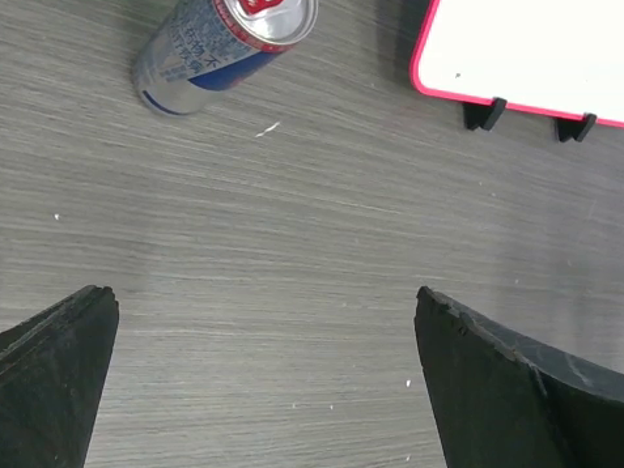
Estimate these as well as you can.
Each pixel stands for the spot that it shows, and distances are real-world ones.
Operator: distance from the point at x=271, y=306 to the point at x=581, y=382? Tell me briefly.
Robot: About 0.297 metres, straight-line.
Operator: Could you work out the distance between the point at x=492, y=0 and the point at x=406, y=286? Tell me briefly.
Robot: Estimated: 0.242 metres.
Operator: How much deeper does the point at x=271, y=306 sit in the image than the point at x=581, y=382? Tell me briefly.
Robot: by 0.287 metres
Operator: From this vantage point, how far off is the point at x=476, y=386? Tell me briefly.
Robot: About 0.109 metres.
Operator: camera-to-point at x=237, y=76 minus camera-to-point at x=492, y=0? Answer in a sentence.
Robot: I'd say -0.160 metres.
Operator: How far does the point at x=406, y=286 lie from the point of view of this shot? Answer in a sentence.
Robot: That's 0.443 metres.
